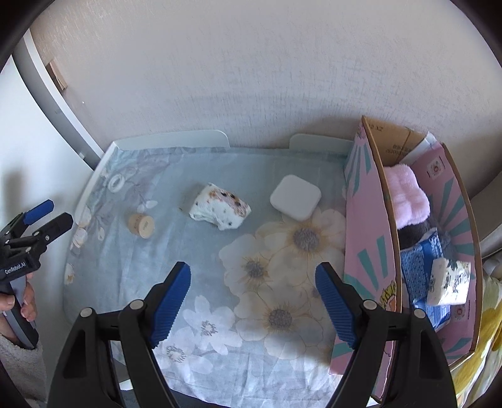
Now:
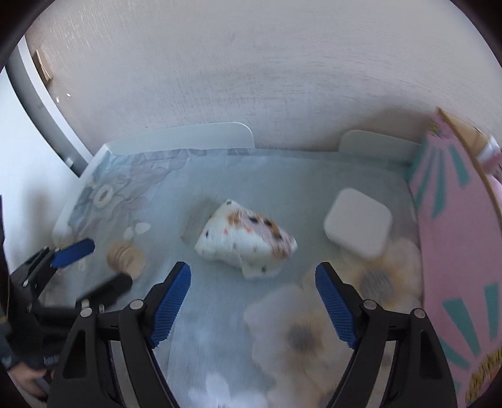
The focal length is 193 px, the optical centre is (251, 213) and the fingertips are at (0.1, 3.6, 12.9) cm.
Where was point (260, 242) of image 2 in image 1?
[228, 207]
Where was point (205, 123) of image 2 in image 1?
[194, 130]
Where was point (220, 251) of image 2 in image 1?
[204, 214]
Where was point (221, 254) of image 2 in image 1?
[205, 216]
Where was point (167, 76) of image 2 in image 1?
[167, 98]
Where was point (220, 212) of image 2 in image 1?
[204, 191]
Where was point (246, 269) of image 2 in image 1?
[220, 224]
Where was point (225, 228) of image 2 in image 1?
[207, 199]
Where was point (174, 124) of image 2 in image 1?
[172, 129]
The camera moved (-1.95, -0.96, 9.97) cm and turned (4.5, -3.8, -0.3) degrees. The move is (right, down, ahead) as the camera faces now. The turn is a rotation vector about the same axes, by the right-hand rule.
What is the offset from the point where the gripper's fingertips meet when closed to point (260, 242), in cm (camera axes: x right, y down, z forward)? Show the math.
In image 1: (228, 207)
Lens distortion: small
Without the rotation = (228, 207) rotated by (-4.5, 3.8, 0.3) degrees = (241, 222)
Shift in y = 222 - 242 = -20 px
Pixels from centre = 222 - 213 = 9 px
Depth = (focal length * move down - pixels from centre * move ahead) / shift = (193 * (-0.96) - 9 * 9.97) / (-20) = (-185.28 - 89.73) / (-20) = -275.01 / (-20) = 13.8 cm
Right of the camera = (x - centre x) * depth / focal length = (260 - 251) * 13.8 / 193 = 0.6 cm
Down from the camera = (y - centre y) * depth / focal length = (242 - 213) * 13.8 / 193 = 2.1 cm
Offset = (right, down, depth) - fingertips = (0.6, 2.1, 13.8) - (0.1, 3.6, 12.9) = (0.5, -1.5, 0.9) cm
Between the fingers? maybe
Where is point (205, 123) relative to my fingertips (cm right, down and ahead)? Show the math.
In image 1: (194, 130)
Lens distortion: too large to triangulate
Depth ≈ 20.5 cm
Right of the camera ≈ -5.4 cm
Down from the camera ≈ -10.6 cm
Offset = (right, down, depth) - fingertips = (-5.4, -10.6, 20.5) - (0.1, 3.6, 12.9) = (-5.5, -14.2, 7.6) cm
Between the fingers? no
